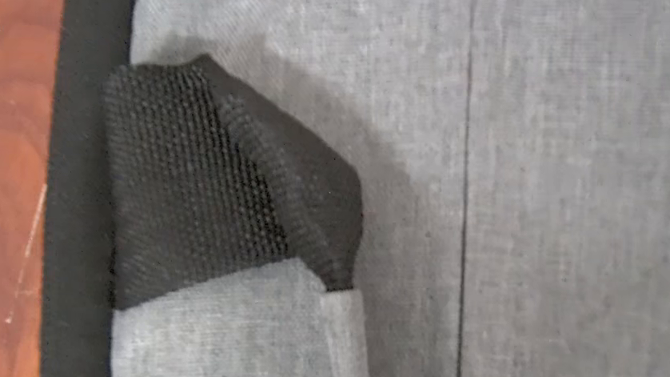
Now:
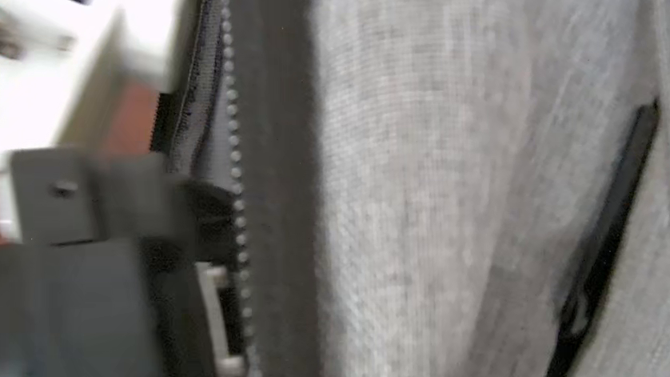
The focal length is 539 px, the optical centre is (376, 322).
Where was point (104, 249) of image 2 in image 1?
moved
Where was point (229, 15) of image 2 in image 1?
moved
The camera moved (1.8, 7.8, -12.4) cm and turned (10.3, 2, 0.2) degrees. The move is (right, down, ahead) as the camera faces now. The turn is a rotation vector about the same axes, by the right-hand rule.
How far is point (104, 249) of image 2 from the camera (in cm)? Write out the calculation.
Same point in image 1: it moved, so can't triangulate
Estimated depth ≈ 10.4 cm
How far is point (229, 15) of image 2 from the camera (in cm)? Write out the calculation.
Same point in image 1: it moved, so can't triangulate
Estimated depth ≈ 6.8 cm
